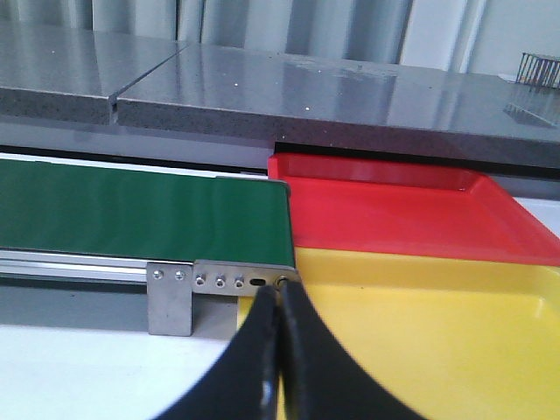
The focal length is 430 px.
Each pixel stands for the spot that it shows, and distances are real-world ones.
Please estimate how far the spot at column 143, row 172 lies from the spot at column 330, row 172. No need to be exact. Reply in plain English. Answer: The 3D distance between the spot at column 143, row 172 and the spot at column 330, row 172 comes to 29 cm.
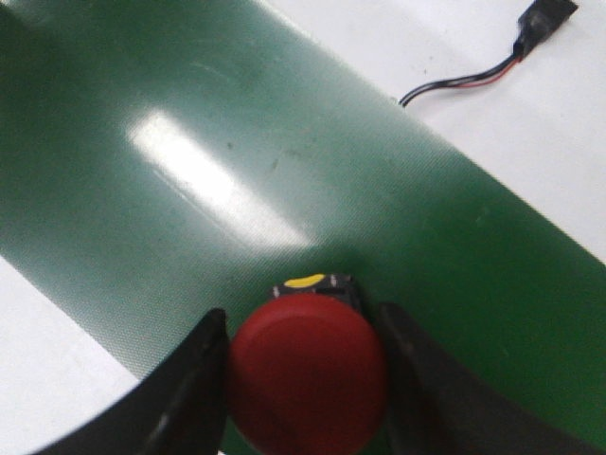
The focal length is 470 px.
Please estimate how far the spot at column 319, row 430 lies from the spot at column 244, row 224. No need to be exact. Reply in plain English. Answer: The 3D distance between the spot at column 319, row 430 and the spot at column 244, row 224 comes to 10 cm.
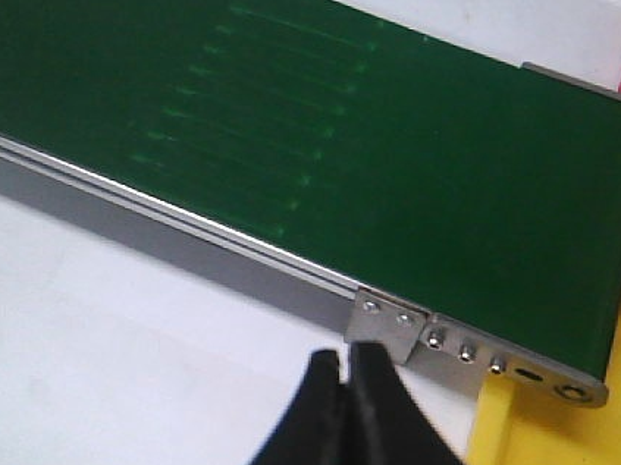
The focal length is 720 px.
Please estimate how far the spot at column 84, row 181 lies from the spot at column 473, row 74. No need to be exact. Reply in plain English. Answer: The 3D distance between the spot at column 84, row 181 and the spot at column 473, row 74 comes to 20 cm.
